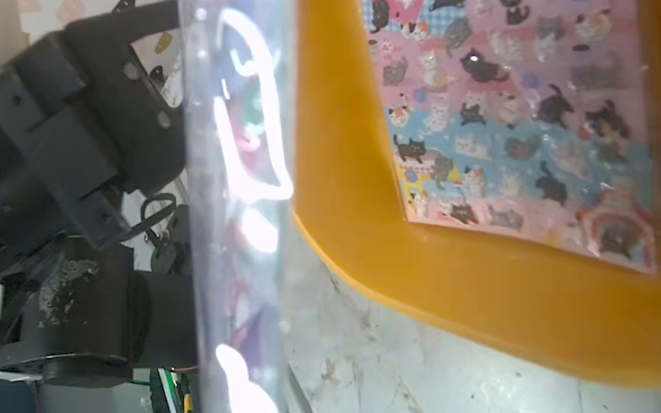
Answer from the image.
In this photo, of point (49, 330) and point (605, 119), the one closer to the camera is point (605, 119).
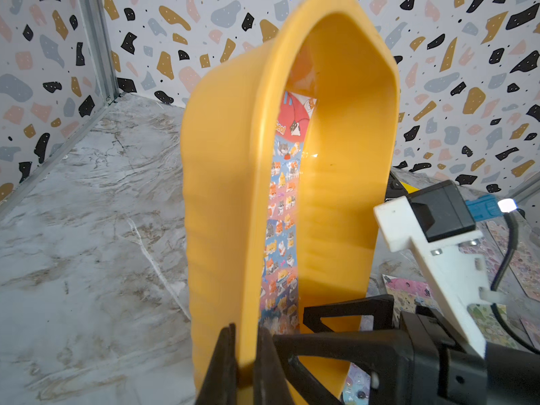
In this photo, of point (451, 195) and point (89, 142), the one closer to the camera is point (451, 195).
